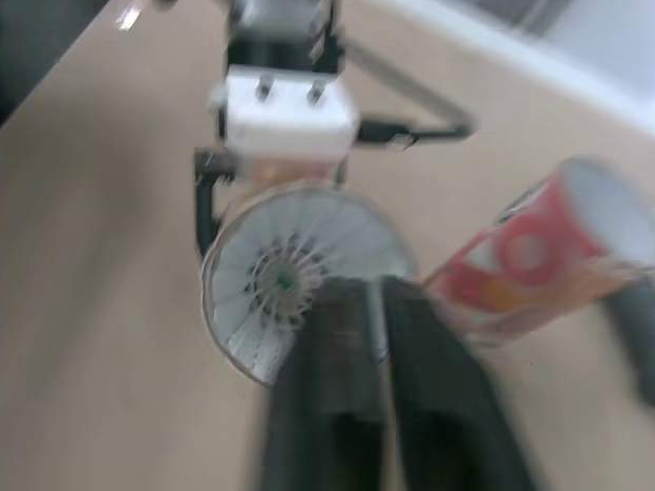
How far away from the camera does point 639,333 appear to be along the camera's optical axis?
347 millimetres

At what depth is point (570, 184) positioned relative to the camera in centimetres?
19.7

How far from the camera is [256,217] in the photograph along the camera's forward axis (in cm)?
13.1

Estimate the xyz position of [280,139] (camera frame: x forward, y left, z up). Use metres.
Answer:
(0.155, 0.018, 0.040)

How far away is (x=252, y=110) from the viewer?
0.156 metres

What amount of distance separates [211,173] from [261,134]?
65mm

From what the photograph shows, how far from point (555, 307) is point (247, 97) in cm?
18.3

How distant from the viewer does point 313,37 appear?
21.5cm

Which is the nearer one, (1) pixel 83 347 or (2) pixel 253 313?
(2) pixel 253 313

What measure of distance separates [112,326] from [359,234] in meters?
0.165

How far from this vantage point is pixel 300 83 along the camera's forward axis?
0.176 m

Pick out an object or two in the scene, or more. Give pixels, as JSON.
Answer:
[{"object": "shuttlecock", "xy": [292, 279]}]

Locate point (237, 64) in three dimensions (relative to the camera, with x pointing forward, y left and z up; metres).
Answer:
(0.207, 0.045, 0.090)

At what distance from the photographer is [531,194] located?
20.1 centimetres

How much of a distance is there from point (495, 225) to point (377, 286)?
155 mm

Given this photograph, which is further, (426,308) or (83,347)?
(83,347)

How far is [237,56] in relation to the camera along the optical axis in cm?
20.7

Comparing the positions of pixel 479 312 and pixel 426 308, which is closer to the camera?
pixel 426 308
